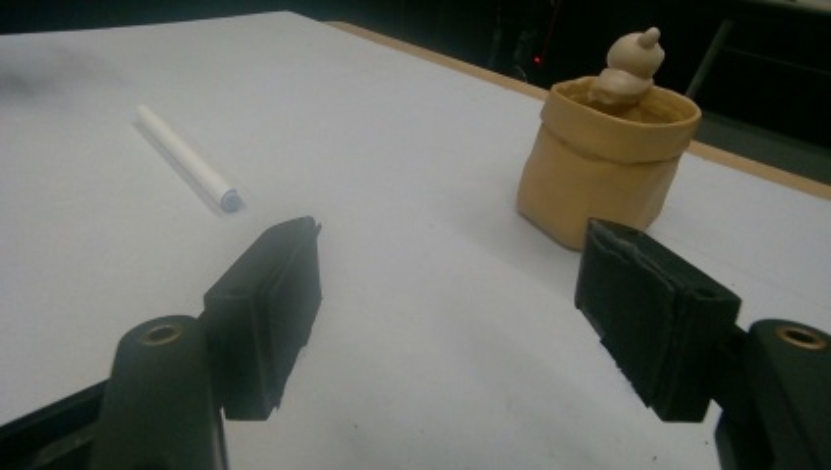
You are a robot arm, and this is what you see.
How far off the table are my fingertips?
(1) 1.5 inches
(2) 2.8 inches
2
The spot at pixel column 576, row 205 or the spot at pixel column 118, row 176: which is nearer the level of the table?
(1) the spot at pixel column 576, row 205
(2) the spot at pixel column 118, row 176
2
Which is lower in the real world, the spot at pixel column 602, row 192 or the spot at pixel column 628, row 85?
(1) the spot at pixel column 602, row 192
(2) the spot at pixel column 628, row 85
1
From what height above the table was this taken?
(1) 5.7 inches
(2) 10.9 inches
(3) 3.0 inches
1
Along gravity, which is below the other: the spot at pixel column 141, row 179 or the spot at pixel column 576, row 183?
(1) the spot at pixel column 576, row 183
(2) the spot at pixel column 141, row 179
2
